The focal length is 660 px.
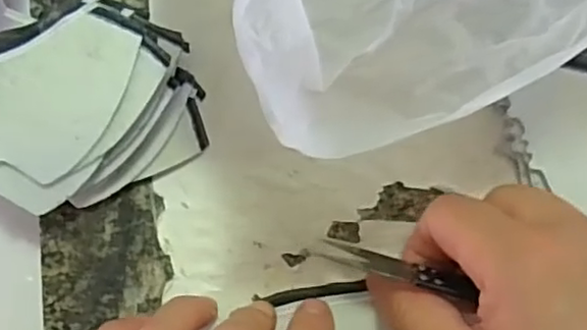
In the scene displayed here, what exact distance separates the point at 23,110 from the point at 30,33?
32 millimetres

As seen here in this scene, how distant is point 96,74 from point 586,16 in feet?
0.543

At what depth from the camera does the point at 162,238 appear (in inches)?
11.33

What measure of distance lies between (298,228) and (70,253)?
0.337 feet

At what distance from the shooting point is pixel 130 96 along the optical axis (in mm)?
260

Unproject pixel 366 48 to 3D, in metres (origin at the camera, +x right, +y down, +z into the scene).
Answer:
(0.019, -0.033, 0.201)

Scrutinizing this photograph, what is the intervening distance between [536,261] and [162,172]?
0.497 ft

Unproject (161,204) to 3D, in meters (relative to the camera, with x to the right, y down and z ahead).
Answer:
(-0.060, 0.017, 0.289)

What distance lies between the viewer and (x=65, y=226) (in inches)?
11.25

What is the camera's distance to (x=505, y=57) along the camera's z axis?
0.683ft

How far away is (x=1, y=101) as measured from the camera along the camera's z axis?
26.1 cm

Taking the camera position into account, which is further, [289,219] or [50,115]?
[289,219]

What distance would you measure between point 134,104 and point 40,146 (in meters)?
0.043

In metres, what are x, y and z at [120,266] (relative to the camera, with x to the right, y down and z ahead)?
(-0.078, 0.045, 0.287)

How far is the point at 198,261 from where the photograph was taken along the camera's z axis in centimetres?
28.7

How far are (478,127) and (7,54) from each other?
0.648ft

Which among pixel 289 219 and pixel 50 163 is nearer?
pixel 50 163

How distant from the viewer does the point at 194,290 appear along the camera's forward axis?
0.939 ft

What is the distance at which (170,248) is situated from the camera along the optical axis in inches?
11.34

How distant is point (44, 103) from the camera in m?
0.260
